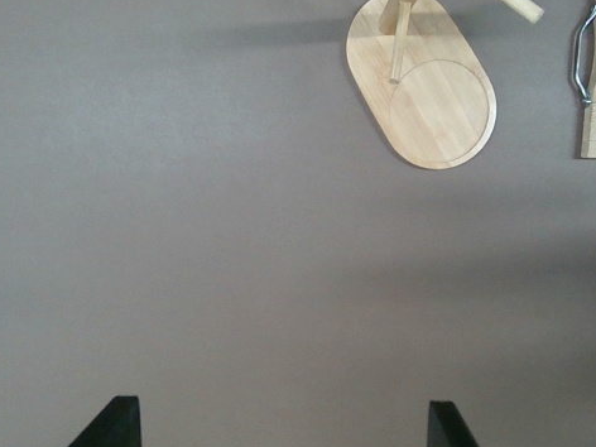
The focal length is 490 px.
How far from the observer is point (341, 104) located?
593 mm

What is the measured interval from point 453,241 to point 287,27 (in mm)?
330

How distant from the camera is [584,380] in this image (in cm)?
63.4

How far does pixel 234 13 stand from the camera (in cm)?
58.2

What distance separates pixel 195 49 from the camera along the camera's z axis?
590 mm

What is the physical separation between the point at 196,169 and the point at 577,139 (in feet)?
1.541

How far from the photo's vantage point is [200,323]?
0.641 meters

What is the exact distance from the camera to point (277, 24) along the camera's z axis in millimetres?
582

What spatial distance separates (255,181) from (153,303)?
0.685ft

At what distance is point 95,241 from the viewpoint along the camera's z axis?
24.77 inches

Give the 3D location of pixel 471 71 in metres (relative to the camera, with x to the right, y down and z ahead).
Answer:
(0.204, -0.179, 0.573)

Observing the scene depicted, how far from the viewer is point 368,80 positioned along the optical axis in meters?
0.579

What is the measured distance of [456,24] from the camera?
1.889 ft

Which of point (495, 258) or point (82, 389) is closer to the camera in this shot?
point (495, 258)

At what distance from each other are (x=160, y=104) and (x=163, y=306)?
25.4cm

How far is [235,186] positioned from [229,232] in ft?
0.195

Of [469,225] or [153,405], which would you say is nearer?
[469,225]

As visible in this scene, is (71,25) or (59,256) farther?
(59,256)

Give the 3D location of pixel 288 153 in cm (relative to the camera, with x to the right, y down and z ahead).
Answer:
(-1.1, -8.5, 60.4)

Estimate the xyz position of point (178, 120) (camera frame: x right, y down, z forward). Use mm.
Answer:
(-144, -124, 603)

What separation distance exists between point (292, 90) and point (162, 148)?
174 millimetres
